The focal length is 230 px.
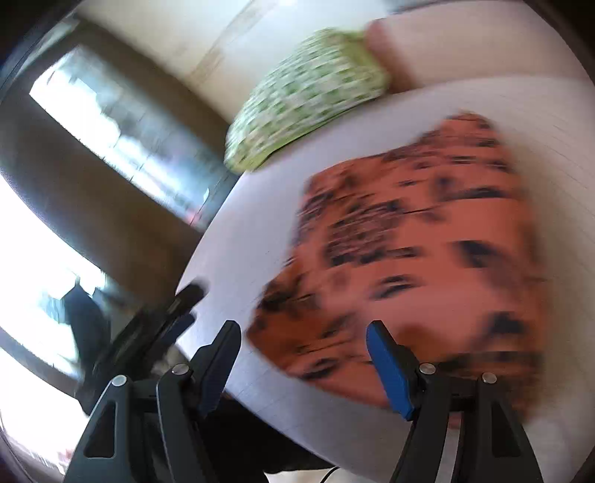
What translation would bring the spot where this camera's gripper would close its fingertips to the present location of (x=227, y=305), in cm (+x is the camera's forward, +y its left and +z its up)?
(23.3, 12.3, -4.1)

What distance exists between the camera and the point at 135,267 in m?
0.78

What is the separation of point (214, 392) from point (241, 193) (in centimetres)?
65.3

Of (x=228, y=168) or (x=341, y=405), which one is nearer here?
(x=341, y=405)

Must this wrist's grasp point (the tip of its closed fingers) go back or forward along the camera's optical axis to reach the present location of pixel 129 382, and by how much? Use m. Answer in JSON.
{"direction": "back", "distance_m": 0.066}

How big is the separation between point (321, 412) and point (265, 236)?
11.95 inches

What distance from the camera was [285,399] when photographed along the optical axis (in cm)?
20.1

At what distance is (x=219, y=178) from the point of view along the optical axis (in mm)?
1078

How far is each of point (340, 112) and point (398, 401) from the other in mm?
614

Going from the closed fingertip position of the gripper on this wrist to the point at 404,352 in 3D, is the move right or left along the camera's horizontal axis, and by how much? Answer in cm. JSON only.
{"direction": "right", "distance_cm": 4.3}

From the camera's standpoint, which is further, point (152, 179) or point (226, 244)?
point (152, 179)

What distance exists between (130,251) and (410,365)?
1.03m

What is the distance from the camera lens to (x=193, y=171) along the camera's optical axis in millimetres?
974

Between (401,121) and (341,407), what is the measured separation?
462mm

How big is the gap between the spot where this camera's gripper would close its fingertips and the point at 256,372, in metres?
0.16

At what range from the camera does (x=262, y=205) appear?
19.51 inches

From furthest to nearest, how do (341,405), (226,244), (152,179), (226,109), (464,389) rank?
(226,109) > (152,179) > (226,244) > (341,405) > (464,389)

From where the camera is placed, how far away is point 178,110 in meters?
0.85

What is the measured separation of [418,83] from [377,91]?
0.444ft

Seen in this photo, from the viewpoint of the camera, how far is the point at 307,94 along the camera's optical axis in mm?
472

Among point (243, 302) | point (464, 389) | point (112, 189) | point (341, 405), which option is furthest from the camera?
point (112, 189)

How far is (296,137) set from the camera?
0.58 meters

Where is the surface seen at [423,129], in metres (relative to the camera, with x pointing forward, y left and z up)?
(0.294, -0.204, 0.216)

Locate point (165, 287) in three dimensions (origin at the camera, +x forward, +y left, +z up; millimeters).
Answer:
(883, 603, -125)

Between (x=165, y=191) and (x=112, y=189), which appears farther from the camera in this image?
(x=165, y=191)

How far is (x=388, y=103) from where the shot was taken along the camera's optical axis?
1.425 ft

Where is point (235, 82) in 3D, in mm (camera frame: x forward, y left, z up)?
(930, 359, 969)
